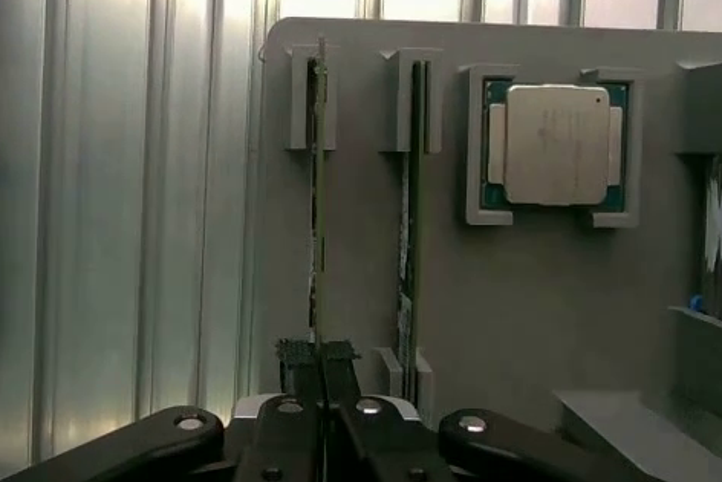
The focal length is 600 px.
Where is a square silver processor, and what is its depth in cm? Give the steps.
Position in the image: (552, 156)
Endpoints: (490, 143), (620, 147)
Size in the image = √((620 - 490)² + (147 - 143)²) = 130 px
True size ≈ 4.8 cm
Distance = focal length · true size / size in the image = 600 · 4.8 / 130 = 22.2 cm
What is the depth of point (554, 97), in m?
0.215
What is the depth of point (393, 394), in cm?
21.3
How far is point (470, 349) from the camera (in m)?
0.231
